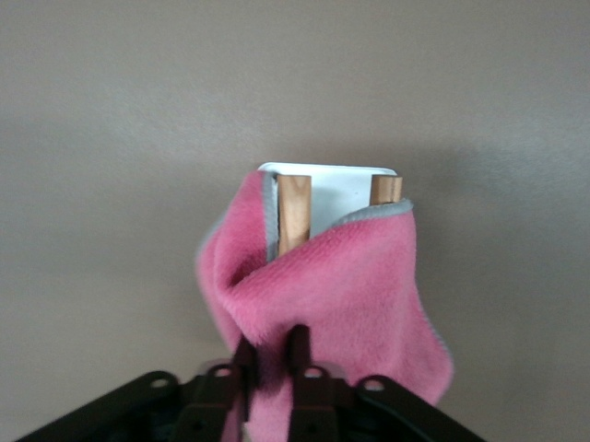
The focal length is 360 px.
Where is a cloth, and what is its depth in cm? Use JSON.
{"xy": [345, 284], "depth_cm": 15.6}
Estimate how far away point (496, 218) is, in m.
0.277
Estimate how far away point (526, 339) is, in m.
0.295
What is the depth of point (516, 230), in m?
0.278
